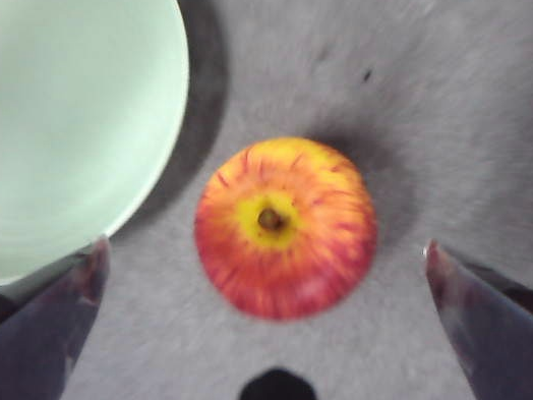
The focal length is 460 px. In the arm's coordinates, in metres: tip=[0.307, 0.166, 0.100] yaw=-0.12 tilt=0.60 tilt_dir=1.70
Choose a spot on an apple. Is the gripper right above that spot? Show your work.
Apple: pixel (285, 225)
Spot straight below the gripper: (282, 253)
Gap right in the image ≈ 0.001 m
Gap up in the image ≈ 0.010 m
Image right, in the arm's axes = (cos(yaw), sin(yaw)) = (cos(-0.12), sin(-0.12)) = (0.993, -0.120)
Image up, in the arm's axes = (-sin(yaw), cos(yaw)) = (0.120, 0.993)
Move = gap right × image right + gap up × image up = 0.001 × (0.993, -0.120) + 0.010 × (0.120, 0.993) = (0.002, 0.010) m
New position = tip + move = (0.307, 0.166) + (0.002, 0.010) = (0.309, 0.176) m
Length of the move = √(0.002² + 0.010²) = 0.010 m
Lined up (within 0.02 m)? 0.010 < 0.02, so yes
